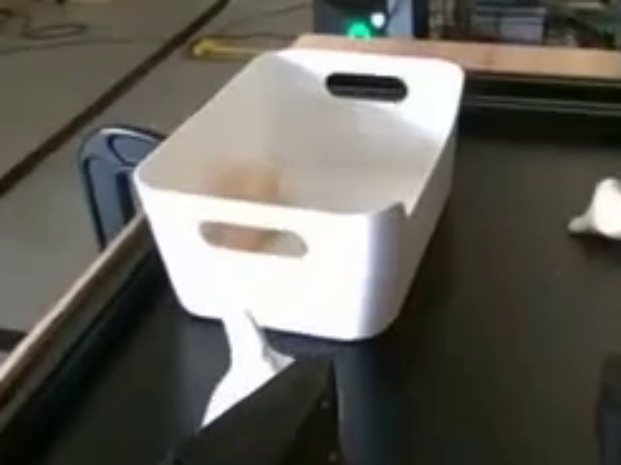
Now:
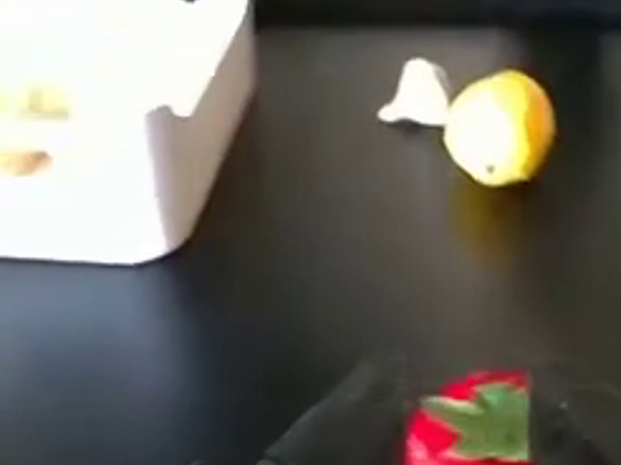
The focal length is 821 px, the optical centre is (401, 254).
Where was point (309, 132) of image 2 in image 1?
[501, 236]
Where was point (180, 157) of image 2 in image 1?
[402, 251]
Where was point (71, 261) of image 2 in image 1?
[290, 332]
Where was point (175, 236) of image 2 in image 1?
[386, 319]
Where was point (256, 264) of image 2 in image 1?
[455, 352]
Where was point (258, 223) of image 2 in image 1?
[456, 315]
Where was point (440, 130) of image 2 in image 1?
out of view
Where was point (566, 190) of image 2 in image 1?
out of view
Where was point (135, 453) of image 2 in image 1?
out of view
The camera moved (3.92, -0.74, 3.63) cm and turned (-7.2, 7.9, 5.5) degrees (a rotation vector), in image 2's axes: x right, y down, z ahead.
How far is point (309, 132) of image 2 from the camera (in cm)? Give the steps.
Same point in image 1: (501, 236)
Lens distortion: small
Corrected for the turn = (501, 236) rotated by (7.2, -7.9, -5.5) degrees = (381, 128)
Disparity in x = 381 - 309 = 72 px
Pixels from centre = 381 - 401 = -20 px
Depth = (focal length * move right - pixels from centre * move ahead) / disparity = (821 * 3.92 - (-20) * 3.63) / 72 = (3218.32 - (-72.6)) / 72 = 3290.92 / 72 = 45.7 cm
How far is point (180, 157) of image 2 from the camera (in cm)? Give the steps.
Same point in image 1: (402, 251)
Lens distortion: small
Corrected for the turn = (402, 251) rotated by (7.2, -7.9, -5.5) degrees = (282, 152)
Disparity in x = 282 - 180 = 102 px
Pixels from centre = 282 - 401 = -119 px
Depth = (focal length * move right - pixels from centre * move ahead) / disparity = (821 * 3.92 - (-119) * 3.63) / 102 = (3218.32 - (-431.97)) / 102 = 3650.29 / 102 = 35.8 cm
